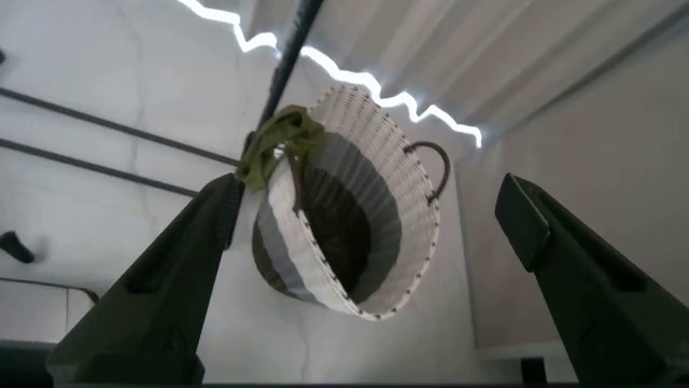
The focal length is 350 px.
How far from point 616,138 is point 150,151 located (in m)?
1.404

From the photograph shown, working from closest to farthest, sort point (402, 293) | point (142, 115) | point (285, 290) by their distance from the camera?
point (402, 293) < point (285, 290) < point (142, 115)

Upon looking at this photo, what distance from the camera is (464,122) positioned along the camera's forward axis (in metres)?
1.665

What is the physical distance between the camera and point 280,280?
887mm

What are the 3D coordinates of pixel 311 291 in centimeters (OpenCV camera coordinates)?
(-6.5, 20.4, 72.9)

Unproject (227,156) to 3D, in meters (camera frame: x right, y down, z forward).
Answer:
(-0.377, -0.123, 1.139)

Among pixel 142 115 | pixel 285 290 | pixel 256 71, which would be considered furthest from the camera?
pixel 256 71

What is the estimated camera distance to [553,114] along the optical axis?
1258 mm

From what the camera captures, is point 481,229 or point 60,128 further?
point 481,229

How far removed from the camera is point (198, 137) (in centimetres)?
112.3

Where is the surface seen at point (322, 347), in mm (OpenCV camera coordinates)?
(-58, 444, 1003)

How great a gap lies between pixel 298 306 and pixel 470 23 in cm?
111.2

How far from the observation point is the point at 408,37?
1.301 metres

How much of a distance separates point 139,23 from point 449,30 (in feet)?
3.592

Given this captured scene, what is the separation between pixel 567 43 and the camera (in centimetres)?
122.5

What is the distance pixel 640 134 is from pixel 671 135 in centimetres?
7.3

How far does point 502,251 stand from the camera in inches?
48.81

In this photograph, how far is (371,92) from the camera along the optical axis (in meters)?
1.531

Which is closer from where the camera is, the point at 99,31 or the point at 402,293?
the point at 402,293

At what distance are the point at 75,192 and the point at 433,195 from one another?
91.6 centimetres

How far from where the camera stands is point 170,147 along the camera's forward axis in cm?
106.5

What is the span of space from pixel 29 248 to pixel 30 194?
14.2 cm

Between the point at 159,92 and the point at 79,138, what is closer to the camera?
the point at 79,138
